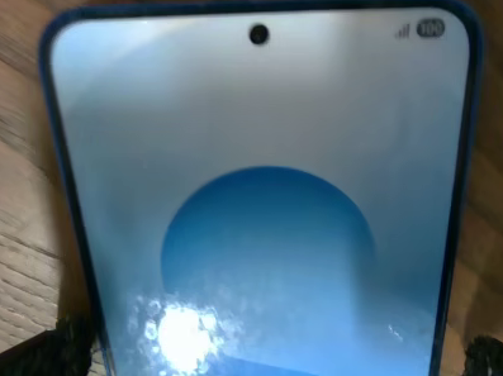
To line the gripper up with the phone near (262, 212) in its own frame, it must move 3.7 centimeters up.
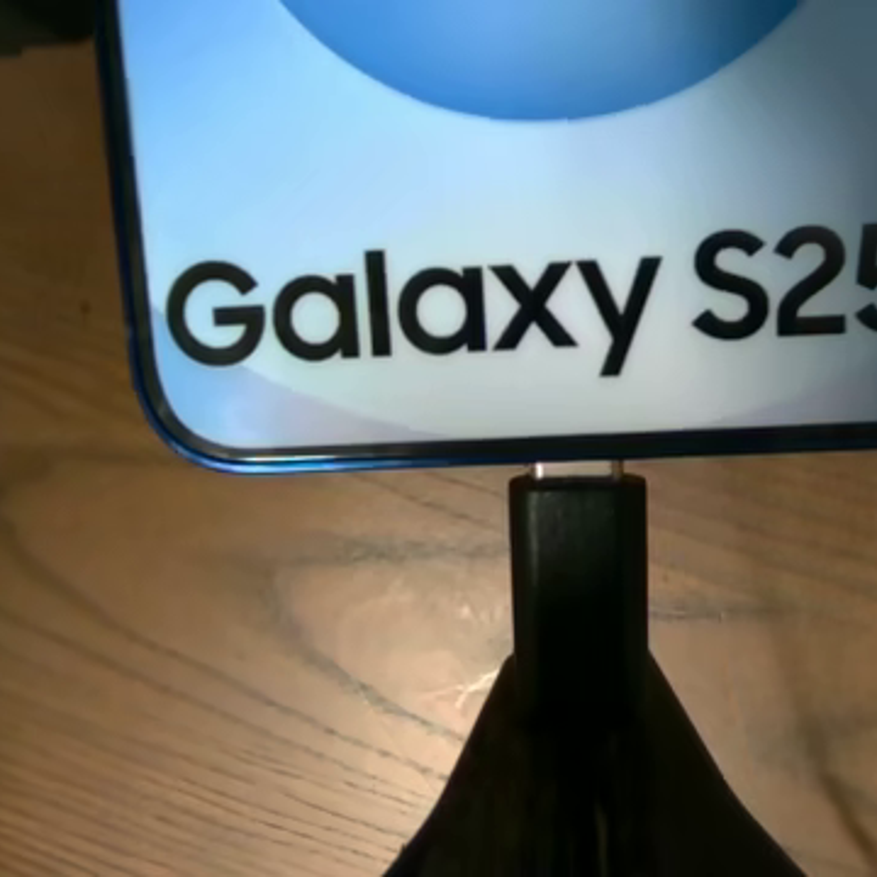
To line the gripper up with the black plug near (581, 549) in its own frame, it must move 3.3 centimeters up.
